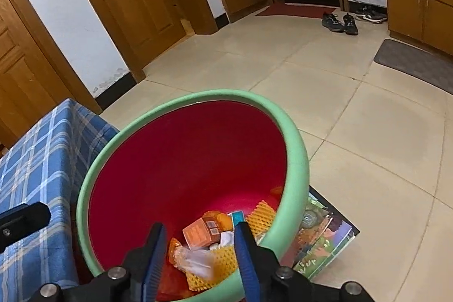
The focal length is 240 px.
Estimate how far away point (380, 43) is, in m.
1.086
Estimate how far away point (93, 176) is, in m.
0.270
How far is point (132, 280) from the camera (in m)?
0.076
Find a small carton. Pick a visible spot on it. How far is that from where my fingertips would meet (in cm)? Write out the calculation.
Where the fingertips would meet: pixel (200, 234), depth ≈ 12.9 cm
Small carton: pixel (203, 232), depth ≈ 38.5 cm
Ahead = object depth - fingertip depth = 38.5 - 12.9 = 25.6 cm
Right of the fingertips ≈ 0.6 cm
Down from the fingertips ≈ 7.0 cm
Total distance = sqrt(ahead^2 + right^2 + down^2) = sqrt(25.6^2 + 0.6^2 + 7.0^2) = 26.5 cm
